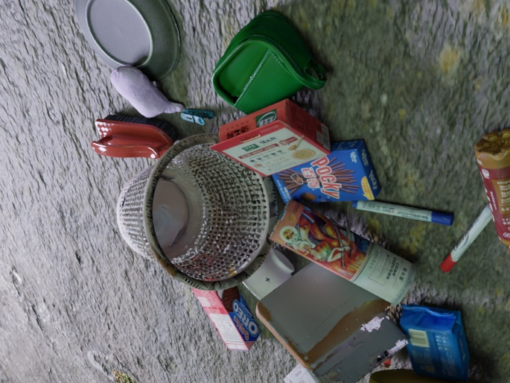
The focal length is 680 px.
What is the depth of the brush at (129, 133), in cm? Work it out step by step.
Edge pixels: (95, 128), (178, 137)
Real size across the line of sight ~ 13.3 cm
Size in pixels = sqrt((178 - 95)**2 + (137 - 128)**2) = 83 px
Depth = focal length * real size / size in pixels = 680 * 13.3 / 83 = 109.0 cm
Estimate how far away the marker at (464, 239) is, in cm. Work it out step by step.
Edge pixels: (490, 210), (443, 271)
Real size across the line of sight ~ 10.6 cm
Size in pixels = sqrt((490 - 443)**2 + (271 - 210)**2) = 77 px
Depth = focal length * real size / size in pixels = 680 * 10.6 / 77 = 93.6 cm
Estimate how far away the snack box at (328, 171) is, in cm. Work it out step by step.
Edge pixels: (273, 178), (374, 168)
Real size across the line of sight ~ 14.5 cm
Size in pixels = sqrt((374 - 273)**2 + (178 - 168)**2) = 101 px
Depth = focal length * real size / size in pixels = 680 * 14.5 / 101 = 97.6 cm
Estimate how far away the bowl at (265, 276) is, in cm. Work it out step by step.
Edge pixels: (286, 256), (252, 294)
Real size across the line of sight ~ 8.5 cm
Size in pixels = sqrt((286 - 252)**2 + (294 - 256)**2) = 51 px
Depth = focal length * real size / size in pixels = 680 * 8.5 / 51 = 113.3 cm
